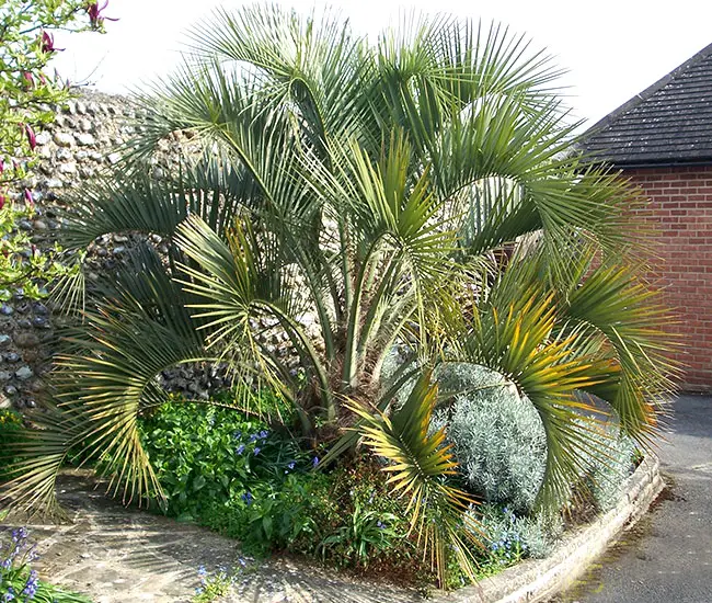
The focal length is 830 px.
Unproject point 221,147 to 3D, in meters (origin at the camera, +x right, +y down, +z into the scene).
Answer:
(-1.05, -1.20, 6.47)

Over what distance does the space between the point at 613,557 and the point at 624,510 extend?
735 mm

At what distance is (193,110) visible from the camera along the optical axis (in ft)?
17.1

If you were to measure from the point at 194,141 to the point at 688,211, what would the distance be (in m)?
7.24

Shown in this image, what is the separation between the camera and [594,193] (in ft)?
16.9

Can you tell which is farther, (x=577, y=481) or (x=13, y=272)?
(x=577, y=481)

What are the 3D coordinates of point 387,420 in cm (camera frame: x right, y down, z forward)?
(16, 61, 422)

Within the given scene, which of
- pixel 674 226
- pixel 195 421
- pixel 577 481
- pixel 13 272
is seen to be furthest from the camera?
pixel 674 226

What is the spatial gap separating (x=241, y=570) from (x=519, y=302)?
2.10m

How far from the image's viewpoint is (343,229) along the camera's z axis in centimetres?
508

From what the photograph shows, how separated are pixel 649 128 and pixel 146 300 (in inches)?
352

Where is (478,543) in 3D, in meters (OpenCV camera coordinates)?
(0.61, 1.21, 4.16)

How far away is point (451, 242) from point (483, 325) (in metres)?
0.54

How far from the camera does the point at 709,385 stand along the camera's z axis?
11.2 metres

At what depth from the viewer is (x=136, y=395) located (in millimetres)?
4820

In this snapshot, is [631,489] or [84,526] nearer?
[84,526]

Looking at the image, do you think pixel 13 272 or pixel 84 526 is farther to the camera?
pixel 84 526

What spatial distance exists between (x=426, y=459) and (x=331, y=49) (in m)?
3.01

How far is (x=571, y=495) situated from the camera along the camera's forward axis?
14.9ft

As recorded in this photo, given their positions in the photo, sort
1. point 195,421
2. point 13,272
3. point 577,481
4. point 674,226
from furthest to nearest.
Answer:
point 674,226 > point 195,421 > point 577,481 > point 13,272

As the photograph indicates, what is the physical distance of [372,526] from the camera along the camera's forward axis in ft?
14.7

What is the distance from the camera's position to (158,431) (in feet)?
18.1

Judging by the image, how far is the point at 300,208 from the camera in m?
5.56
